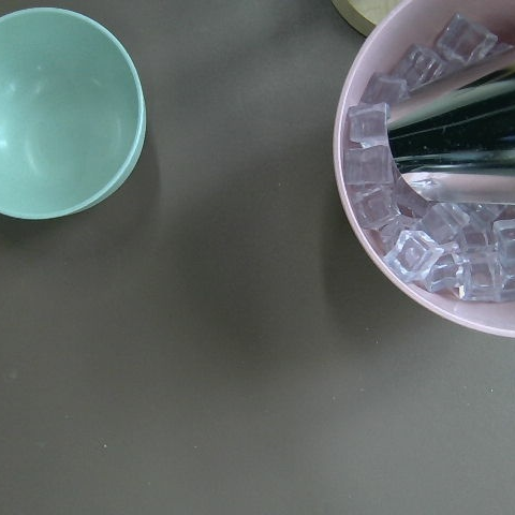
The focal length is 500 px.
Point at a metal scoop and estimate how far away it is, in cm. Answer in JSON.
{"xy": [509, 129], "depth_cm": 25.3}
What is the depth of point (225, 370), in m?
0.354
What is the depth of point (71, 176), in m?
0.358
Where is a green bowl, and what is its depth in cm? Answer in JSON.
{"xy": [41, 109], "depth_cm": 35.6}
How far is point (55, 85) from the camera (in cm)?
35.4
